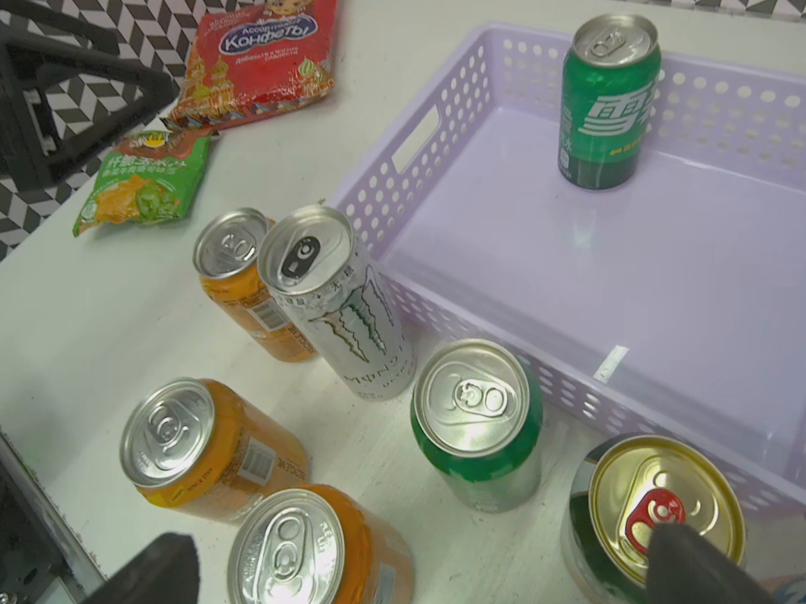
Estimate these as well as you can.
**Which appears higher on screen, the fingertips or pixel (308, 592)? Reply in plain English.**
The fingertips are higher in the 2D image.

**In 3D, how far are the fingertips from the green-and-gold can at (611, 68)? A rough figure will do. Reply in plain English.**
Straight-line range from the fingertips to the green-and-gold can at (611, 68): 31 centimetres.

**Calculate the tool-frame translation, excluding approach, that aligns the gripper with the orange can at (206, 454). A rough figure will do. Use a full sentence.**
To center the orange can at (206, 454) on the tool axis, the gripper moves 10 centimetres to the left and 9 centimetres down.

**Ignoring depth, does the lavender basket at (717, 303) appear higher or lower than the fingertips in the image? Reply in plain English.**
In the image, the lavender basket at (717, 303) appears higher than the fingertips.

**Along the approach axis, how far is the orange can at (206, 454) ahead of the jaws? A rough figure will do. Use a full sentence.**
To be level with the orange can at (206, 454), the gripper must still advance 11 centimetres.

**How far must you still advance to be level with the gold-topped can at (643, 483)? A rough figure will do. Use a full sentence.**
The fingertips would draw even with the gold-topped can at (643, 483) after a forward move of 7 centimetres.

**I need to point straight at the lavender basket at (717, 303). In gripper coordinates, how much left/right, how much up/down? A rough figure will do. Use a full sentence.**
To line the gripper up with the lavender basket at (717, 303) in its own frame, it should move 22 centimetres to the right and 7 centimetres down.

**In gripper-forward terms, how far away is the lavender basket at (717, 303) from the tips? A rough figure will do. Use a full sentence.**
For the fingertips to be even with the lavender basket, the arm must advance 23 centimetres.

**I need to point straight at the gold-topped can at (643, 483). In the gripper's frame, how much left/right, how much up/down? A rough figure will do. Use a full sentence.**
In the gripper's own frame, pointing the fingers straight at the gold-topped can at (643, 483) calls for a shift of 10 centimetres to the right and 6 centimetres down.

